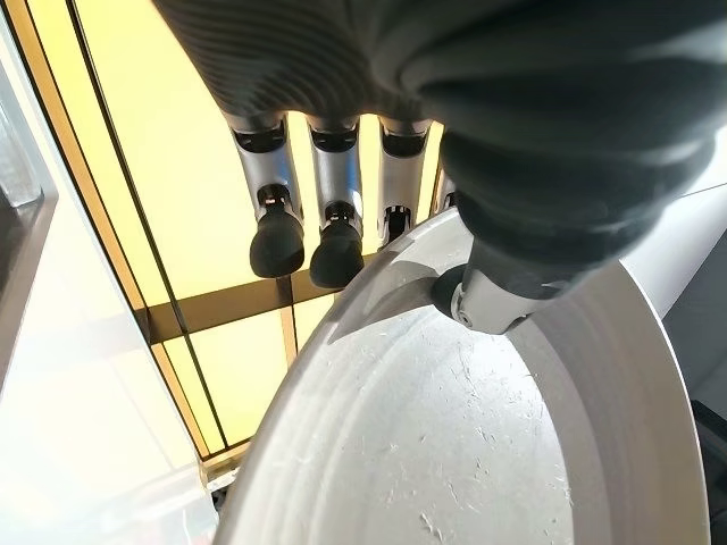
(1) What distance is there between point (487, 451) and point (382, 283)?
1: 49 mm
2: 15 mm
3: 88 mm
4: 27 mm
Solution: 3: 88 mm
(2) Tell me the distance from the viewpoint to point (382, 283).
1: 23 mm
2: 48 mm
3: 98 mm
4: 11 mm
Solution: 3: 98 mm
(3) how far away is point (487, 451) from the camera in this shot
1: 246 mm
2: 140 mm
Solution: 2: 140 mm
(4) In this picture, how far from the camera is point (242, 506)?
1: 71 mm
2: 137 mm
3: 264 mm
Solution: 1: 71 mm
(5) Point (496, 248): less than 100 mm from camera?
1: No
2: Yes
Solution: 2: Yes
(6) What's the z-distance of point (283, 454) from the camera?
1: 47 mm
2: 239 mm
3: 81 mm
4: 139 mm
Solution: 3: 81 mm
